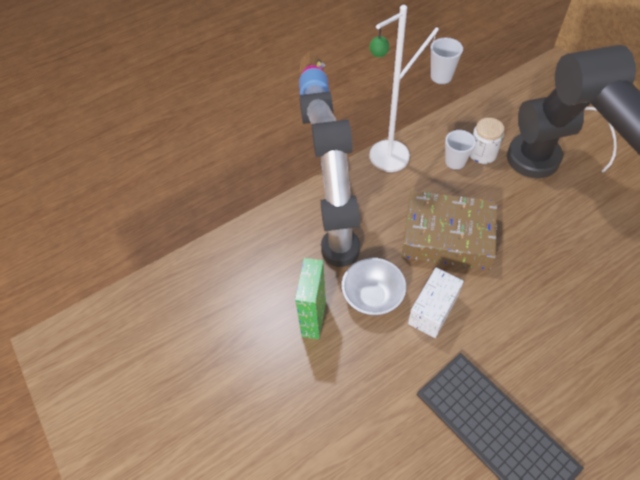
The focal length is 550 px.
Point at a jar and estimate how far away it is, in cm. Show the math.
Location: (487, 140)
Endpoints: (479, 162), (493, 118)
Apparent size = sqrt((493 - 479)**2 + (162 - 118)**2) = 46 px
Actual size ~ 11.4 cm
Distance = focal length * actual size / apparent size = 550 * 11.4 / 46 = 136.3 cm
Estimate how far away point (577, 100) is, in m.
1.107
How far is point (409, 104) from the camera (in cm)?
255.3
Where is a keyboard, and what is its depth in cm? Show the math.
Location: (495, 426)
Endpoints: (476, 456), (520, 409)
Apparent size = sqrt((520 - 476)**2 + (456 - 409)**2) = 64 px
Actual size ~ 13.0 cm
Distance = focal length * actual size / apparent size = 550 * 13.0 / 64 = 111.7 cm
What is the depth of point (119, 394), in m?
1.147
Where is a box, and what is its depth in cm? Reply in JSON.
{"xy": [311, 298], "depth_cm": 105.2}
